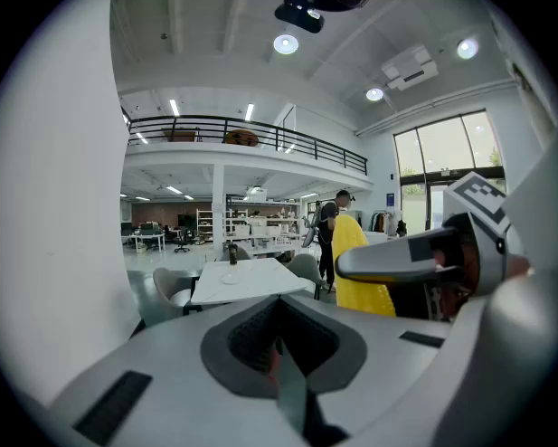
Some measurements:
How far off is the point at [381, 265] from whoever took this picture, in feet?

0.3 feet.

Need the closer of the plate at [230, 277] and the corn cob at [350, 236] to the camera.

The corn cob.

Work out whether the point at [277, 244] or the point at [268, 162] is the more distant one.

The point at [277, 244].

Which lies at a shorter distance from the camera: the point at [179, 255] or the point at [263, 269]?

The point at [263, 269].

How much is the distance from the plate at [230, 277] to the corn cob at [350, 236], in feet?

3.1 feet.

Tell me how far into the scene the point at [378, 128] sits, measured from the camera. In feet, please.

12.8 feet.

Please tell me the depth of the point at [389, 175] as seen from the camera. In feet, please.

13.1 feet.

Please compute the straight-line distance between the point at [268, 162] and the point at [277, 244]. In feet, please.

7.3 feet.

